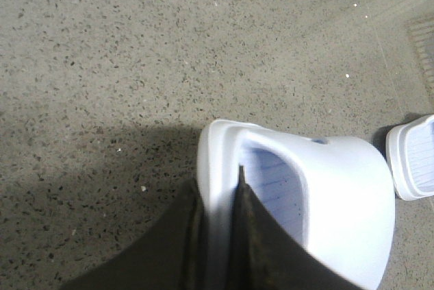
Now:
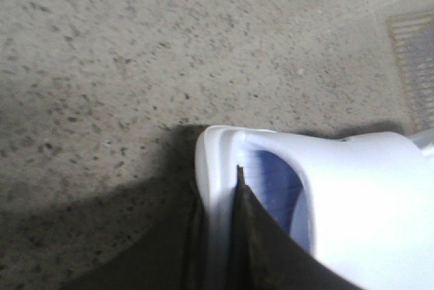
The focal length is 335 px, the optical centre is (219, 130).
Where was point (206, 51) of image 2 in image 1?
[273, 112]
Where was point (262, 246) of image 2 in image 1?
on the gripper
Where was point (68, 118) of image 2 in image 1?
hidden
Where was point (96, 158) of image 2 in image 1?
hidden
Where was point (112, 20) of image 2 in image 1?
[227, 106]
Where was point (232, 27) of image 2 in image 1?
[285, 92]
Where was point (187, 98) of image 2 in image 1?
hidden
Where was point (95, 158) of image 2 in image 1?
hidden
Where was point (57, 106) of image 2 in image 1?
hidden
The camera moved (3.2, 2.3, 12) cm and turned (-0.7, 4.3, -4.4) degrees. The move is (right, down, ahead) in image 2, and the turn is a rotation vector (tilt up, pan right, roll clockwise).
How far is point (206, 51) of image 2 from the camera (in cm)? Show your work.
Match in image 1: (273, 112)
Lens distortion: small
Without the rotation = (273, 112) rotated by (0.7, -4.3, 4.4) degrees = (249, 111)
Disparity in y = 111 - 51 = 60 px
Pixels from centre = 111 - 130 = -19 px
Depth = (focal length * move down - pixels from centre * move ahead) / disparity = (335 * 2.3 - (-19) * 12) / 60 = (770.5 - (-228)) / 60 = 998.5 / 60 = 16.6 cm
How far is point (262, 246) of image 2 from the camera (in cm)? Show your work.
Match in image 1: it moves with the camera, so can't triangulate
Depth: about 7.8 cm
